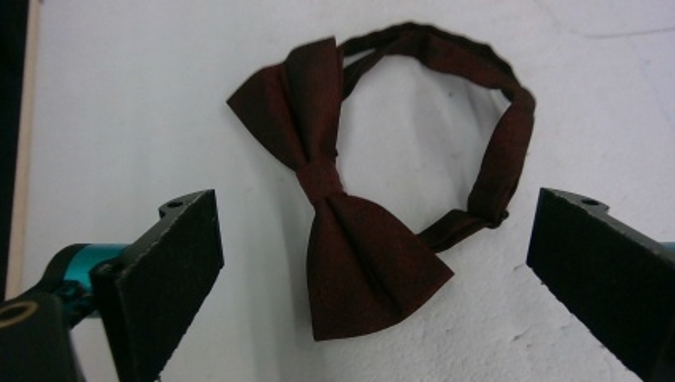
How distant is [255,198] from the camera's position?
0.504 feet

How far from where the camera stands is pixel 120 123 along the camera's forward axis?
0.162 m

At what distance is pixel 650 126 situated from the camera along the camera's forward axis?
0.166m

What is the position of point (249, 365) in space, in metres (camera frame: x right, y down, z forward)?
(-0.035, 0.069, 0.135)

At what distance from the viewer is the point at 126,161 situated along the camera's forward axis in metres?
0.157

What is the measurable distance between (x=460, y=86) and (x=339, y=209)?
9.1 cm

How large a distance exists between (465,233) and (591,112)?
0.096 m

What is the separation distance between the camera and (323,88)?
0.147 metres

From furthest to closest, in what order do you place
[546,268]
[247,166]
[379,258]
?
1. [247,166]
2. [379,258]
3. [546,268]

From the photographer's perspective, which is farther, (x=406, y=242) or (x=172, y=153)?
(x=172, y=153)

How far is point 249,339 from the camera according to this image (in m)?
0.138

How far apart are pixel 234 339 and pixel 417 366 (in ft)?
0.241

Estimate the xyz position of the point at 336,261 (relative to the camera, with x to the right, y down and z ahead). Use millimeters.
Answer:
(0, 27, 133)

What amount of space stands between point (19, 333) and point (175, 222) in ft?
0.100

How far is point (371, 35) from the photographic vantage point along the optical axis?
16.8 centimetres

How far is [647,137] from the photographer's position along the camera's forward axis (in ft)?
0.540
